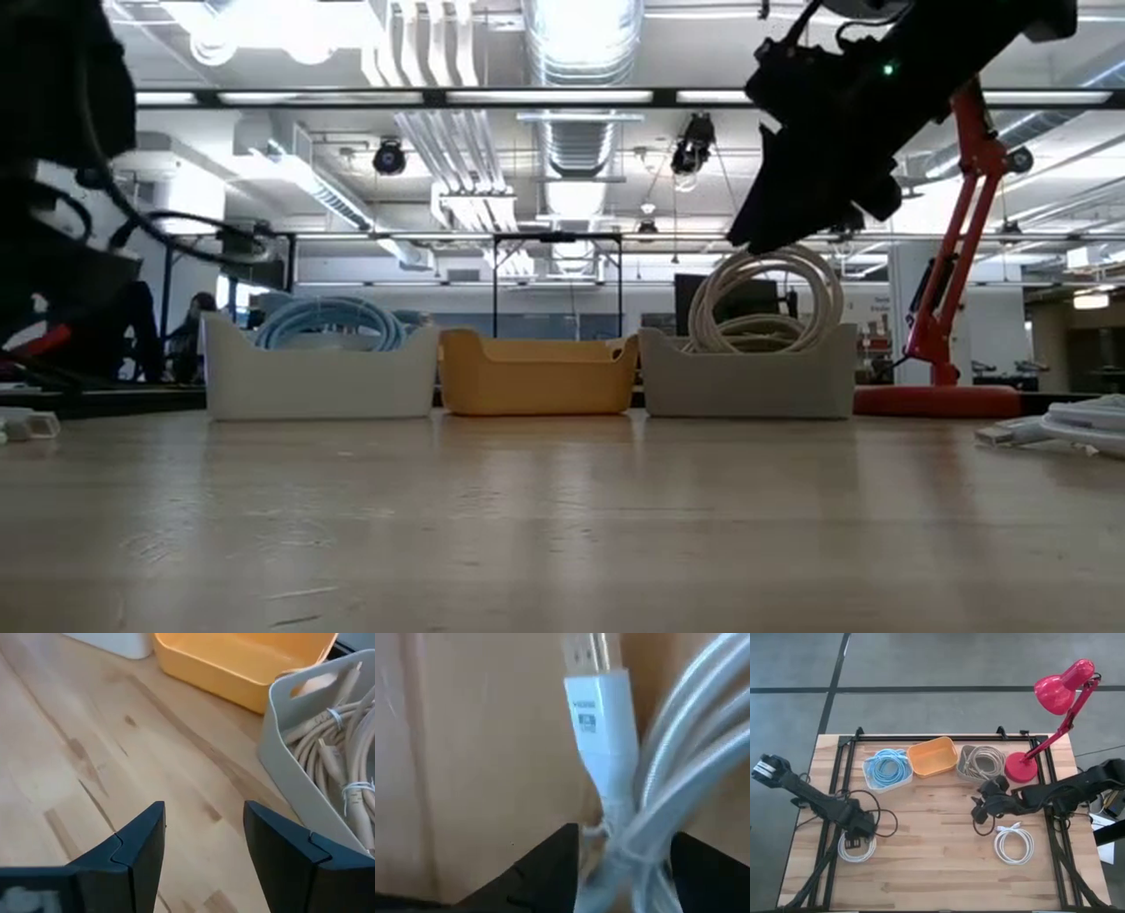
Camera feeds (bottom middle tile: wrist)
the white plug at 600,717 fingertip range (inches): 1.9
